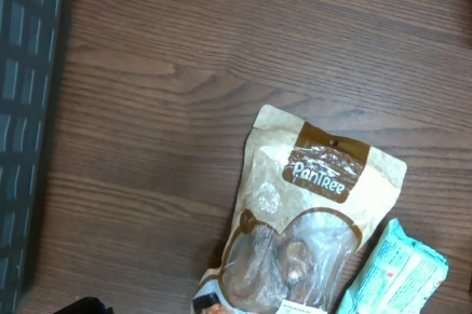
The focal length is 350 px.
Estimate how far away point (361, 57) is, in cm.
34.5
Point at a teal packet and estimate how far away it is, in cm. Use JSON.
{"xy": [400, 278], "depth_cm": 33.9}
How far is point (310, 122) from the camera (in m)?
0.35
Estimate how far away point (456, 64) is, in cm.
35.2
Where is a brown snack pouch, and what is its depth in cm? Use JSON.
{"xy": [321, 181], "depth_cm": 33.7}
